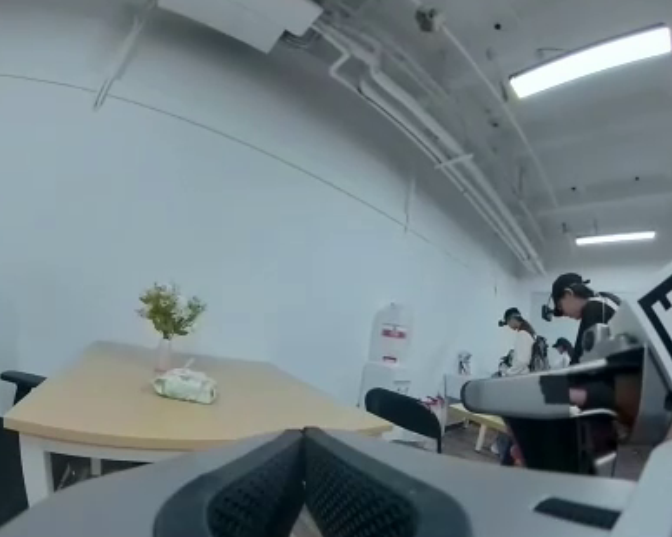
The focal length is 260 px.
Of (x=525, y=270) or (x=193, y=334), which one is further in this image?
(x=525, y=270)

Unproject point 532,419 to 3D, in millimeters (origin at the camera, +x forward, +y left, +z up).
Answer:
(147, -144, -101)

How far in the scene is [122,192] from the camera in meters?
1.13

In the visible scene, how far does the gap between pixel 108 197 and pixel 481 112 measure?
3740mm

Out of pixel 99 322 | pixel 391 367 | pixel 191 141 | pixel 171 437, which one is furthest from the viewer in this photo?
pixel 391 367

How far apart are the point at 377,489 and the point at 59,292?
1.59 metres

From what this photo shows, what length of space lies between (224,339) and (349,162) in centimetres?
172.2

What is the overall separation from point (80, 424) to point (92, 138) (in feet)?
5.07

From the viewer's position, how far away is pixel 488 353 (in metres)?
3.71

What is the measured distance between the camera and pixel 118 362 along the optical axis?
0.73m

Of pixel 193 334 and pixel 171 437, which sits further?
pixel 193 334

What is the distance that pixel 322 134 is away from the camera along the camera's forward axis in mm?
2057

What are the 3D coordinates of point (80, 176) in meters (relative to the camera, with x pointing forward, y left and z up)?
(0.996, 1.311, 0.547)

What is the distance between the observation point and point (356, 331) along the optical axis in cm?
203.1

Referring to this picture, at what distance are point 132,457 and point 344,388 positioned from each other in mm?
1735

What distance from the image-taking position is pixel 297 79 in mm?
1987

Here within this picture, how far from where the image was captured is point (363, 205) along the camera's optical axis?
2.24m

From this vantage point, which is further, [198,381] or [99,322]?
[99,322]

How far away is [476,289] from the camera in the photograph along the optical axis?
11.544ft

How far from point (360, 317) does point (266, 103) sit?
1779mm

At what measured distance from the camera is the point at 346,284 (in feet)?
6.59

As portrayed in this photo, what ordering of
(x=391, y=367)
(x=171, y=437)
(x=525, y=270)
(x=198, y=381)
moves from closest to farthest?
(x=171, y=437) → (x=198, y=381) → (x=391, y=367) → (x=525, y=270)

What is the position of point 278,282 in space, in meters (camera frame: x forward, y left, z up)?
(1.651, 0.367, -0.085)
